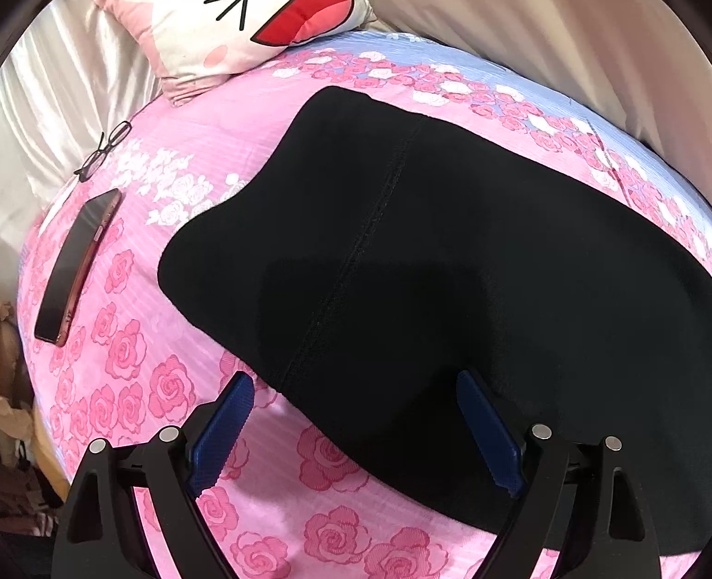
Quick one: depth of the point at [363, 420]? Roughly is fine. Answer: Around 11 cm
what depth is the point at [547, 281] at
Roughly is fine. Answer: Around 13 cm
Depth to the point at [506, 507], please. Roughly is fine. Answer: Around 9 cm
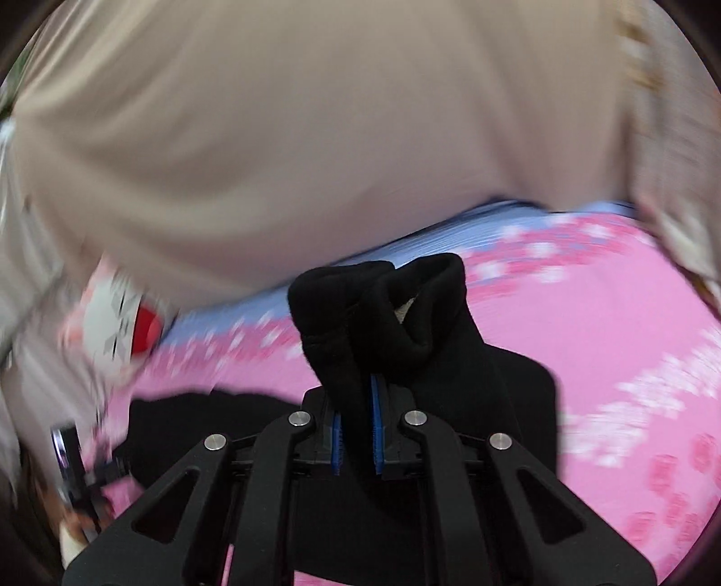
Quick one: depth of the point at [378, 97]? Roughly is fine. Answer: Around 26 cm
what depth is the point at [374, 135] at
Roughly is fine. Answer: Around 30 cm
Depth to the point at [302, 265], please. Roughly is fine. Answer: Around 46 cm
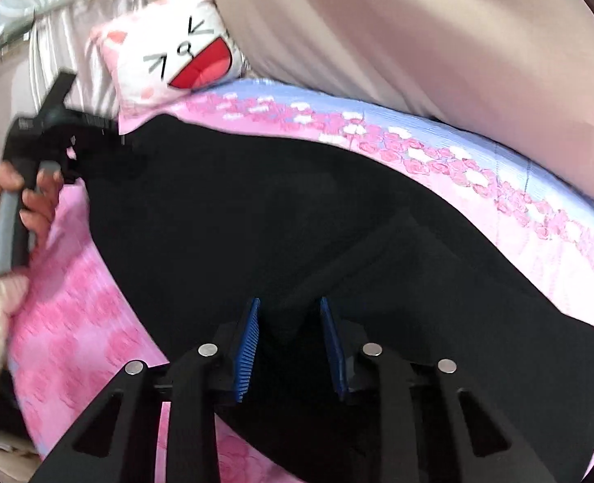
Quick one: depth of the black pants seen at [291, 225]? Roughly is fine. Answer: Around 18 cm
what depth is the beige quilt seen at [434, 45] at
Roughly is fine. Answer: Around 23 cm
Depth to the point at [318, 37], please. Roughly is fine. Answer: Around 33 cm
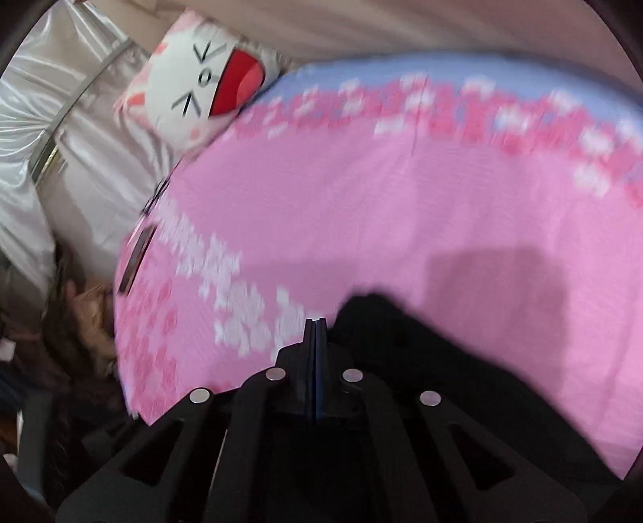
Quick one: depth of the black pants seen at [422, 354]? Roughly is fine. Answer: Around 10 cm
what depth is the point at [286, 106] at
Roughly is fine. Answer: Around 34 cm
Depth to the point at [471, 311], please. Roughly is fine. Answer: Around 10 cm
